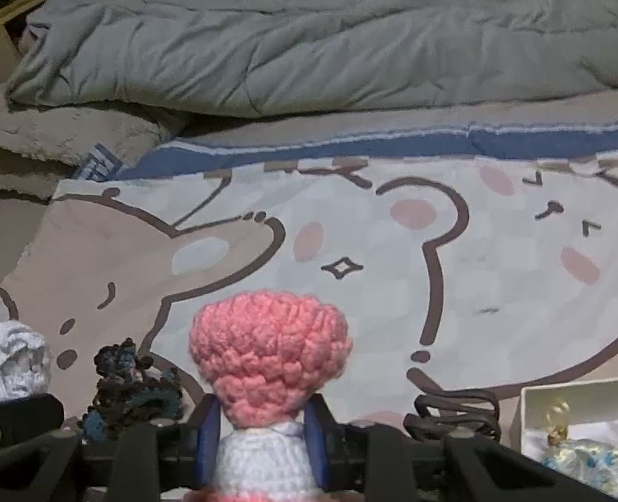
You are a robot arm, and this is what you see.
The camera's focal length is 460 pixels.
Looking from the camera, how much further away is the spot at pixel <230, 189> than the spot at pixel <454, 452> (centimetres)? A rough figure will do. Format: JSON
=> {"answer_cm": 44}
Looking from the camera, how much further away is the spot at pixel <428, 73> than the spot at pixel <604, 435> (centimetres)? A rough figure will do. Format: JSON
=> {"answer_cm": 38}
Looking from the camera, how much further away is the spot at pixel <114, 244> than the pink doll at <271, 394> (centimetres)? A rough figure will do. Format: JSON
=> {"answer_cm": 39}
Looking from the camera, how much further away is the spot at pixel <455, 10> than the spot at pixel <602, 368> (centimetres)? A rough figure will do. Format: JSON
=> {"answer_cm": 34}
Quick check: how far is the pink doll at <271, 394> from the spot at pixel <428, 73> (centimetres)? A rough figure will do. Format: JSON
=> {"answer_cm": 60}
